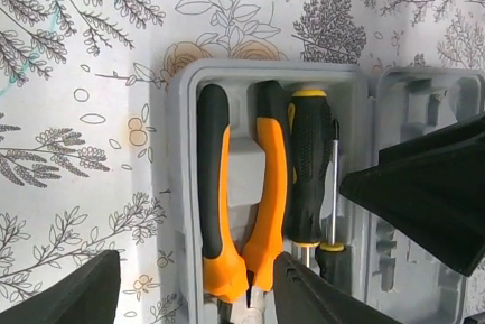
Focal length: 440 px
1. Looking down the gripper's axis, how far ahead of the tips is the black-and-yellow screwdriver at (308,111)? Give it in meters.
The black-and-yellow screwdriver at (308,111) is 0.102 m ahead.
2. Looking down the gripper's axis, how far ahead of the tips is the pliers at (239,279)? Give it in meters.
The pliers at (239,279) is 0.031 m ahead.
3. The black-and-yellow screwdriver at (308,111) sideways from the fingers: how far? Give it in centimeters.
Estimate: 5.8 cm right.
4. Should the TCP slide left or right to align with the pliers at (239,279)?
That's right.
